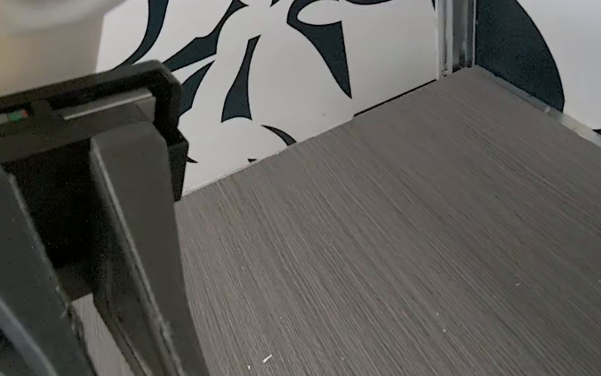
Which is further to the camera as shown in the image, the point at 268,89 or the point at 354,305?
the point at 268,89

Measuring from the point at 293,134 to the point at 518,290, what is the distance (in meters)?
0.35

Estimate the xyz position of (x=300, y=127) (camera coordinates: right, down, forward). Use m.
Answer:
(-0.008, -0.081, 0.747)

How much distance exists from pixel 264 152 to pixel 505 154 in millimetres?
295

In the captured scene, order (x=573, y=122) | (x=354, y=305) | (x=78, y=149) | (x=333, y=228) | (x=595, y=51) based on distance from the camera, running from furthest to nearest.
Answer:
(x=573, y=122) > (x=595, y=51) > (x=333, y=228) > (x=354, y=305) > (x=78, y=149)

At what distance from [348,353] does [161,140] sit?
14.20 inches

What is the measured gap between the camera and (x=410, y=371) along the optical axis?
1.458ft

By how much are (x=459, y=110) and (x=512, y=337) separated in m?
0.28

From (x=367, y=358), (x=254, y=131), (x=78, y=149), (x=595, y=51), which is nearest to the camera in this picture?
(x=78, y=149)

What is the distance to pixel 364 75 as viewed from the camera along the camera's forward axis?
0.75m

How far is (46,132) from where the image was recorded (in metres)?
0.12

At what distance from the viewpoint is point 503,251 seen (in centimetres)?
51.7

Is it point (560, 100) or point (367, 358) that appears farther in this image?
point (560, 100)

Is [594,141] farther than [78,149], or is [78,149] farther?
[594,141]

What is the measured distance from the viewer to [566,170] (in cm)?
57.4

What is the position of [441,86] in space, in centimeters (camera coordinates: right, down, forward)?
(16.3, -12.0, 70.2)

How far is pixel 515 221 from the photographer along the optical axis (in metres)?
0.54

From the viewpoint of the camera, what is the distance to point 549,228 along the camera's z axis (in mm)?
528

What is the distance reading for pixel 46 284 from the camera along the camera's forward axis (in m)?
0.10

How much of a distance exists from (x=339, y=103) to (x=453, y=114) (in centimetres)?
15.6

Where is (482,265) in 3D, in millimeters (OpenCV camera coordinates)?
(148, 62, 509)

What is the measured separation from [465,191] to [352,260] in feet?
0.44

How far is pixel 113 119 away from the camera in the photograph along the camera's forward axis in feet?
0.45
